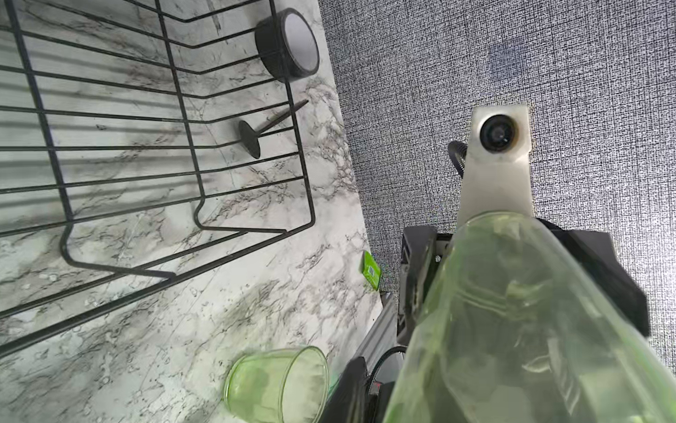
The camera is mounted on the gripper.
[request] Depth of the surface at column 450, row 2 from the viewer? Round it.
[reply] about 57 cm
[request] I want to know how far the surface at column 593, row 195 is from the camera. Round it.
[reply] about 53 cm
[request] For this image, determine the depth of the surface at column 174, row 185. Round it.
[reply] about 34 cm
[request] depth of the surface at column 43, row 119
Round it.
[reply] about 26 cm
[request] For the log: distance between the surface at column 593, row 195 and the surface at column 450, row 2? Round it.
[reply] about 45 cm
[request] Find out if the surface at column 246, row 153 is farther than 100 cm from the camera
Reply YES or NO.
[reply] NO
